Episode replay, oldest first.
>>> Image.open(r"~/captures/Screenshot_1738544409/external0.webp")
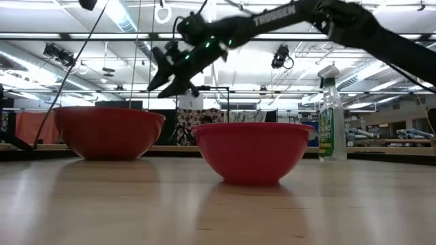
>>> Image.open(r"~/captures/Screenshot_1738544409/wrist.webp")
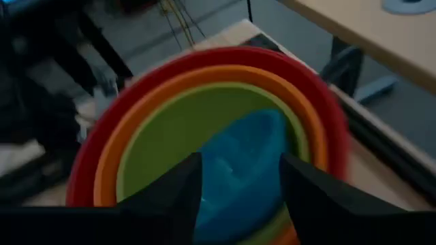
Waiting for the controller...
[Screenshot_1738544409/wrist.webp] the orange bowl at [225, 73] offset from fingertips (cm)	0.3 to the left / 1.7 up / 18.0 forward
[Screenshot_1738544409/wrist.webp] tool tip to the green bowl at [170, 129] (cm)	18.1
